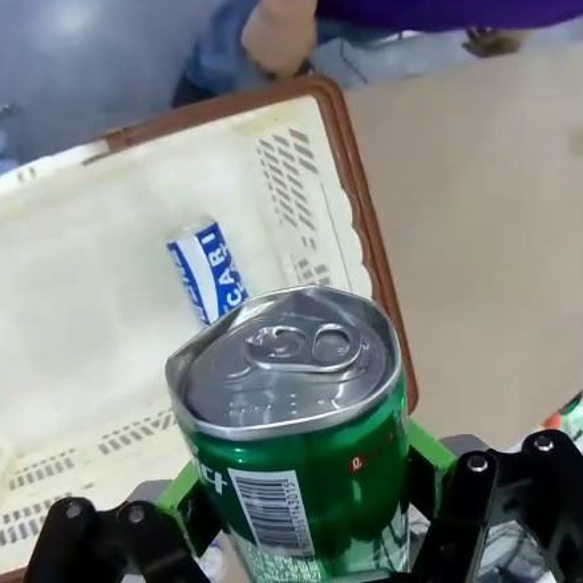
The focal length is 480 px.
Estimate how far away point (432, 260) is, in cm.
60.2
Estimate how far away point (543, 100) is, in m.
0.65
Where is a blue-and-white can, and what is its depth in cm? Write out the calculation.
Position in the image: (206, 270)
Edges: (184, 284), (233, 263)
Apparent size = sqrt((233 - 184)^2 + (284 - 263)^2) = 53 px
Physical size: about 5.0 cm
Depth = focal length * physical size / apparent size = 480 * 5.0 / 53 = 45.3 cm
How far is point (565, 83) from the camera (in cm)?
66.3
